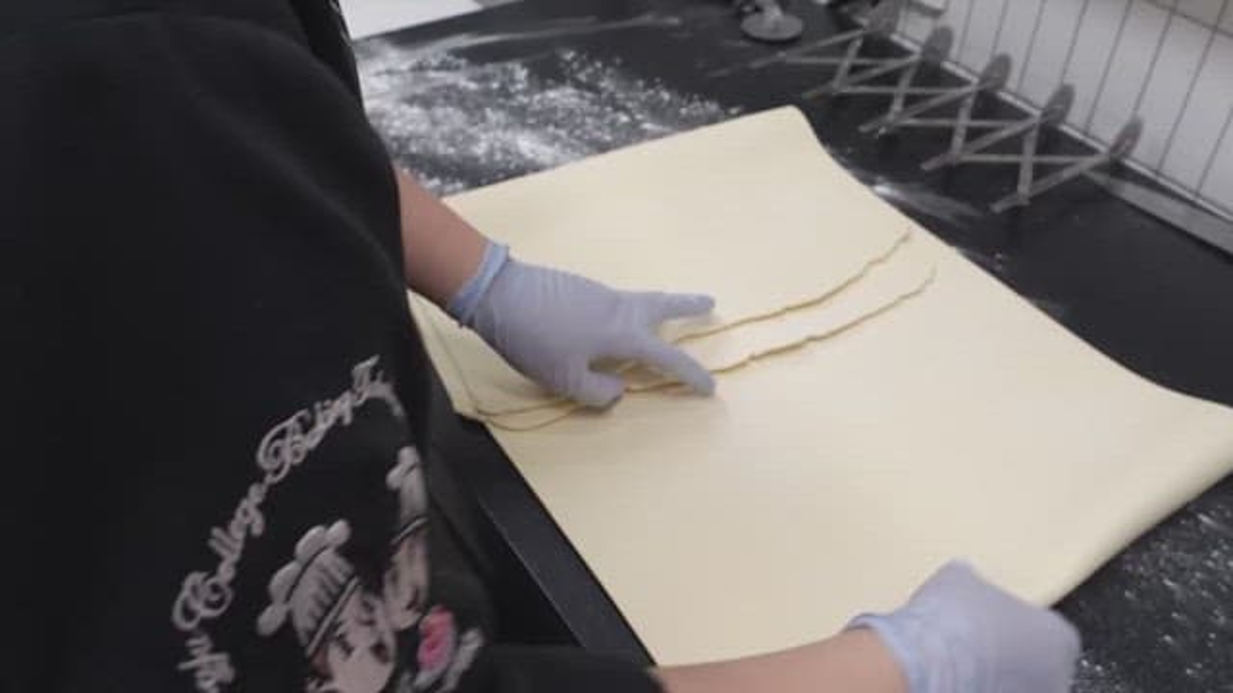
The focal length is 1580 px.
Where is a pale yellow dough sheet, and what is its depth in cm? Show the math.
Location: (700, 347)
Endpoints: (449, 389), (931, 278)
Size in pixels = √((931 - 449)² + (389 - 278)²) = 495 px
Actual size ≈ 33.2 cm
Distance = focal length · actual size / size in pixels = 1580 · 33.2 / 495 = 106.0 cm
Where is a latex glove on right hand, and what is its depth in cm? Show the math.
Location: (575, 326)
Endpoints: (455, 297), (713, 380)
Size in pixels = √((713 - 455)² + (380 - 297)²) = 271 px
Actual size ≈ 17.4 cm
Distance = focal length · actual size / size in pixels = 1580 · 17.4 / 271 = 101.4 cm
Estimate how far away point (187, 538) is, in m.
0.656
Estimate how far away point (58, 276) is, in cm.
62.3
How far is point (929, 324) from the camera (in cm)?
107.4
